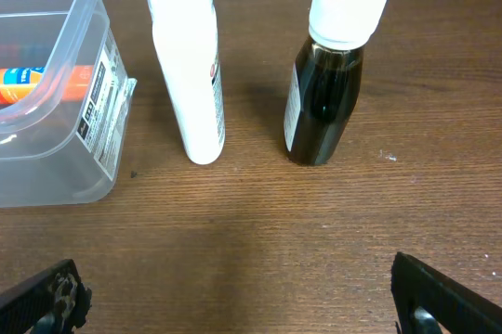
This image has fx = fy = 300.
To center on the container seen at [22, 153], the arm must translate left.
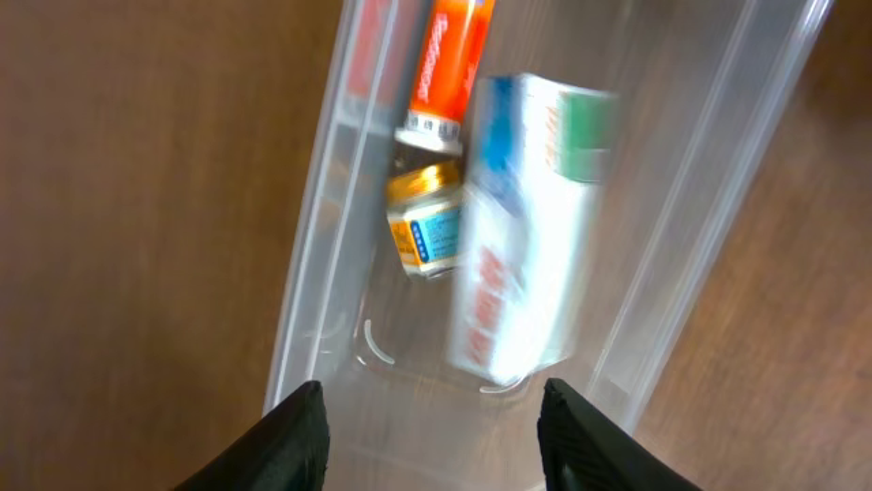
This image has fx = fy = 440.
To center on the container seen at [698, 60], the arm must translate right.
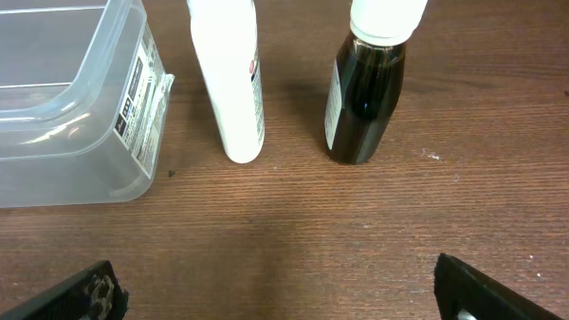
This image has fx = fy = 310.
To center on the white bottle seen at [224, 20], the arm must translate left.
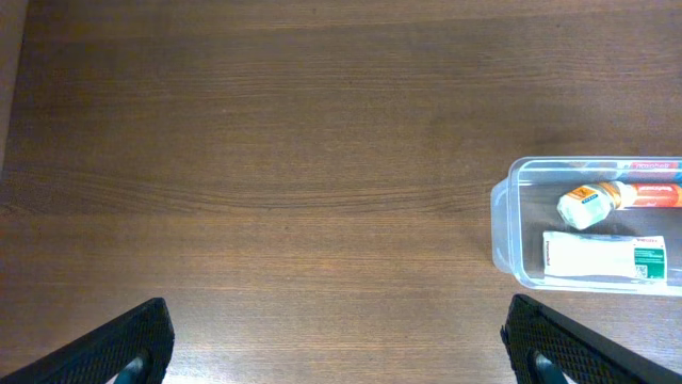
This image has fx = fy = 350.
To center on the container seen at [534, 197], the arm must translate right.
